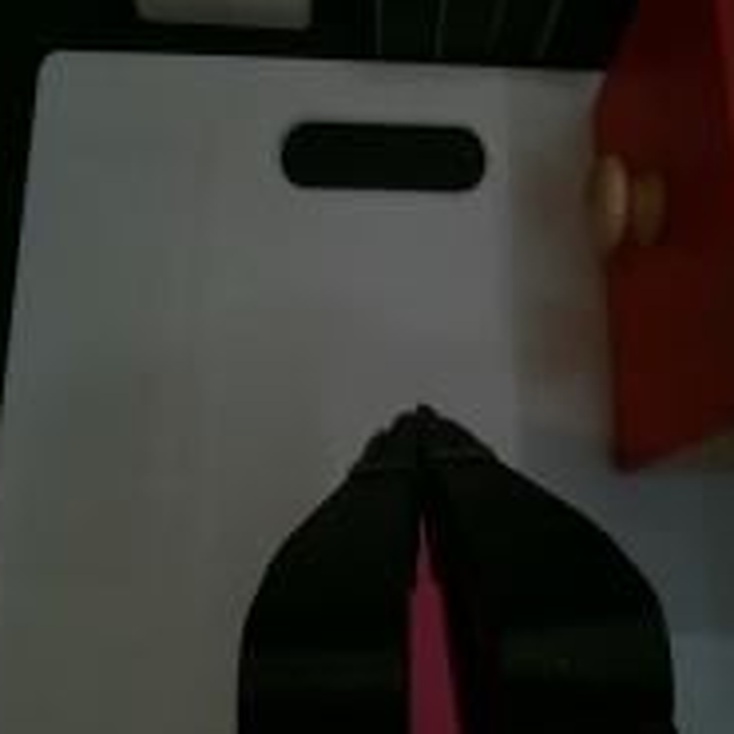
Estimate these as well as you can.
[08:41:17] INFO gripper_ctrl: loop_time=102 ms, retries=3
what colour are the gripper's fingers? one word black
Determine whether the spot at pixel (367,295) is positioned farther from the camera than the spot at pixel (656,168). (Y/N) Y
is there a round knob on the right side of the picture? yes, there's a knob over on the right.
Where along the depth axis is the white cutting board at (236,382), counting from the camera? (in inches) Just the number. 10.0
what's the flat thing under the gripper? a pale board with a handle slot
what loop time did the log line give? 102 ms
